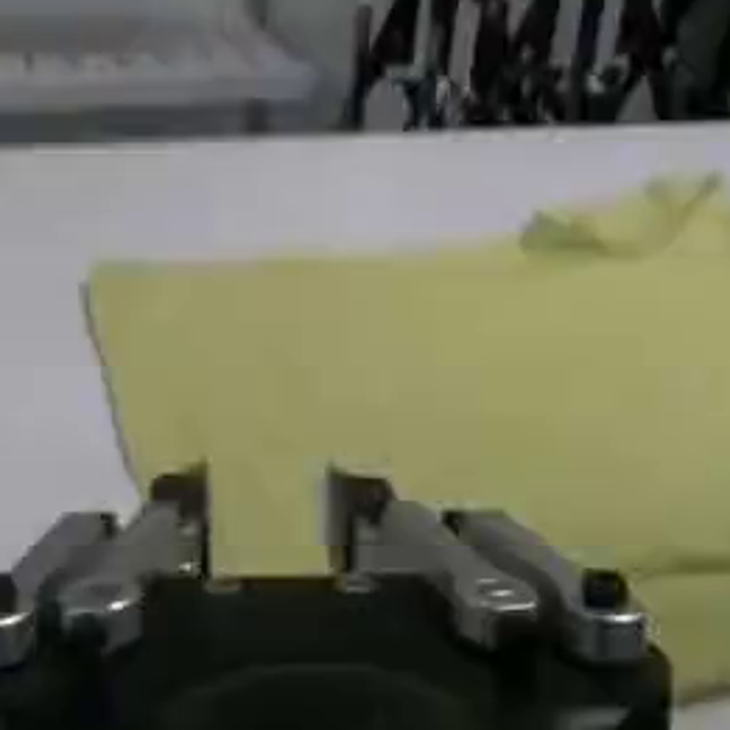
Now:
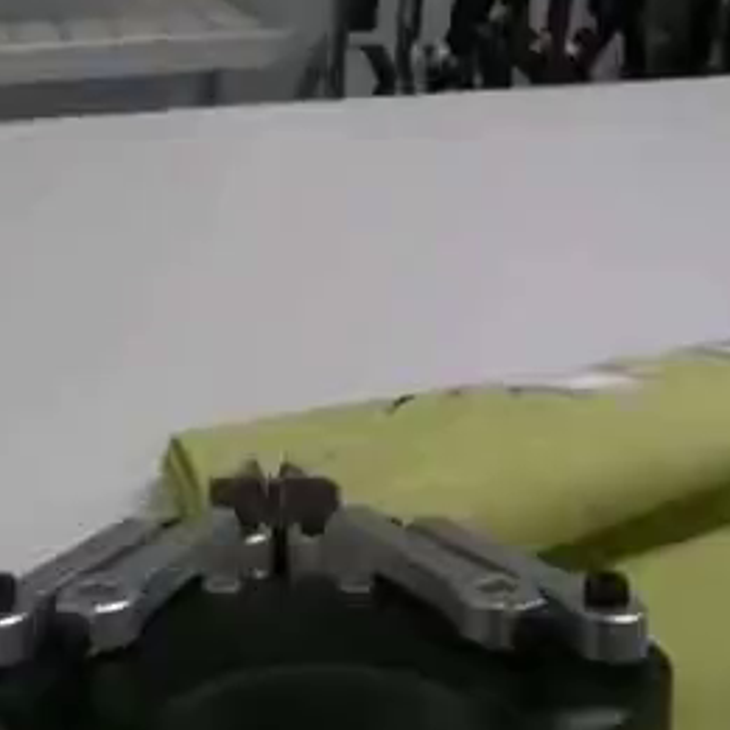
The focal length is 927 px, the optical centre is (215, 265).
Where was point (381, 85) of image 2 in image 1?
[413, 116]
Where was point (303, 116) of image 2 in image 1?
[298, 147]
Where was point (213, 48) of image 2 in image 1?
[256, 81]
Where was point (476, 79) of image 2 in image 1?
[503, 115]
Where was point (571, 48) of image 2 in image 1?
[596, 87]
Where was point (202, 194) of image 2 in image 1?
[200, 208]
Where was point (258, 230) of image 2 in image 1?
[236, 237]
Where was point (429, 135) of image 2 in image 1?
[397, 167]
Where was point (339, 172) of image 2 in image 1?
[314, 194]
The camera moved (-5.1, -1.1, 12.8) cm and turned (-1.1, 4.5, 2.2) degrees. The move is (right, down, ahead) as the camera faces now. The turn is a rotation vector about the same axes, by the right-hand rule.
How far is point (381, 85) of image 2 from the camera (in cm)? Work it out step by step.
In image 1: (413, 116)
Lens distortion: small
Corrected for the turn = (413, 116) rotated by (1.1, -4.5, -2.2) degrees = (332, 94)
Shift in x = 332 − 381 = -49 px
Pixels from centre = 332 − 215 = 117 px
Depth = (focal length × move right − pixels from centre × move ahead) / shift = (927 × (-5.1) − 117 × 12.8) / (-49) = (-4727.7 − 1497.6) / (-49) = -6225.3 / (-49) = 127.0 cm
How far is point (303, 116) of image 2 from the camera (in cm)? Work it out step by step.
In image 1: (298, 147)
Lens distortion: small
Corrected for the turn = (298, 147) rotated by (1.1, -4.5, -2.2) degrees = (220, 128)
Shift in x = 220 − 303 = -83 px
Pixels from centre = 220 − 215 = 5 px
Depth = (focal length × move right − pixels from centre × move ahead) / shift = (927 × (-5.1) − 5 × 12.8) / (-83) = (-4727.7 − 64) / (-83) = -4791.7 / (-83) = 57.7 cm
